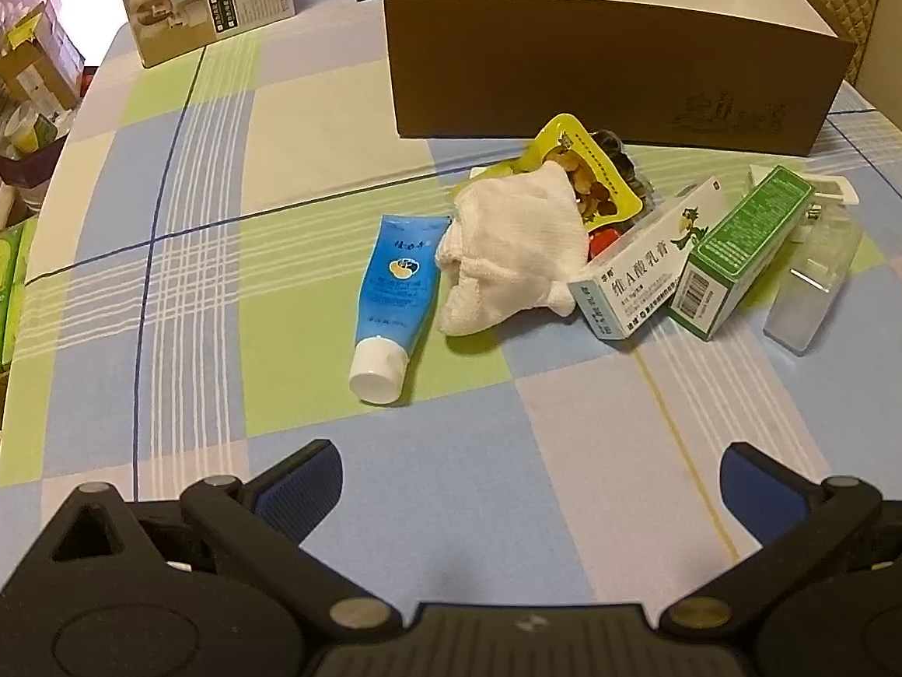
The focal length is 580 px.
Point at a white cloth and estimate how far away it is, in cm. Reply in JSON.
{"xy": [515, 240], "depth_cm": 29.2}
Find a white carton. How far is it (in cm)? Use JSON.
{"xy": [627, 283], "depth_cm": 30.3}
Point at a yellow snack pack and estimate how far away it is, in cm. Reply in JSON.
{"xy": [606, 198], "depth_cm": 34.9}
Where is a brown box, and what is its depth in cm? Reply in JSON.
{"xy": [662, 30], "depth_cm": 35.0}
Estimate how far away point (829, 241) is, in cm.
32.4
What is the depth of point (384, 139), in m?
0.422
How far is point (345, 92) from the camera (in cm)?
45.9
